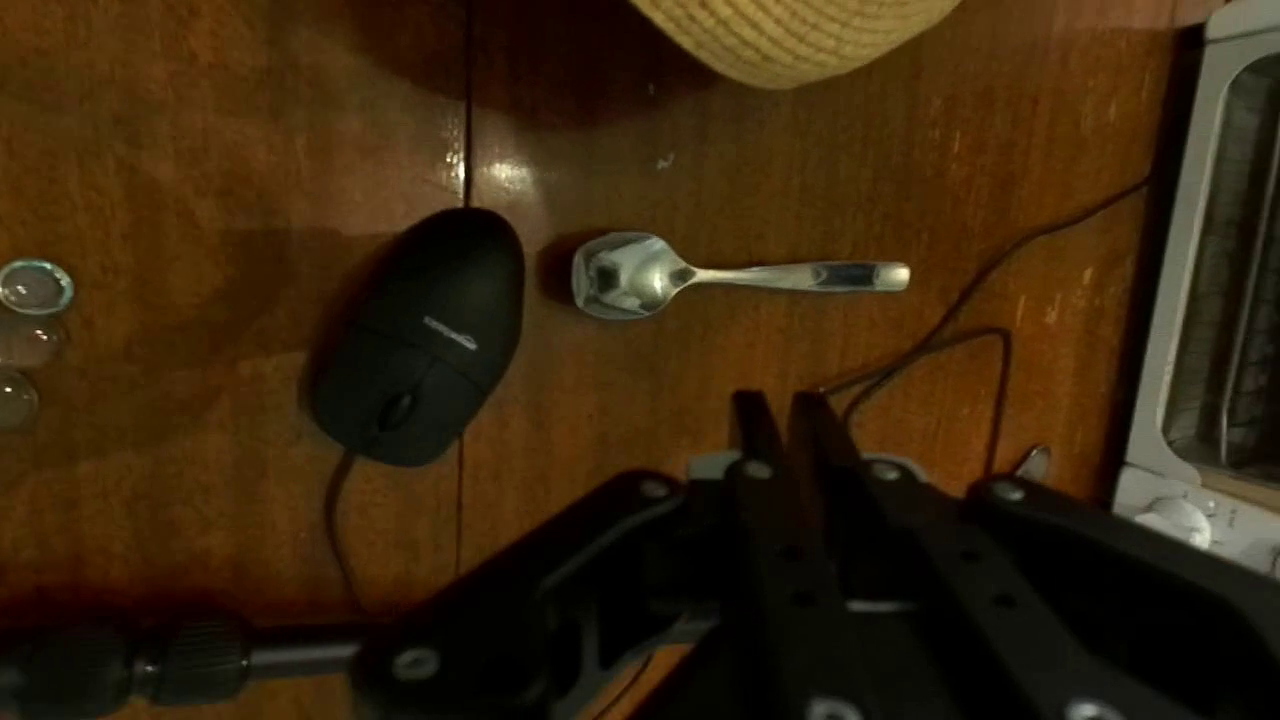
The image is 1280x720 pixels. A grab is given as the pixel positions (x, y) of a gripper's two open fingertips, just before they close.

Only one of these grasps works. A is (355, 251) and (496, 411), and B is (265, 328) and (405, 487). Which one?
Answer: A

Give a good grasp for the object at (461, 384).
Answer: [[337, 276], [515, 380]]

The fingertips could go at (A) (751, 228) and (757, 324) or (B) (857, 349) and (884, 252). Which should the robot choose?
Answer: A

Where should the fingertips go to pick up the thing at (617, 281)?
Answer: [[742, 245], [742, 306]]

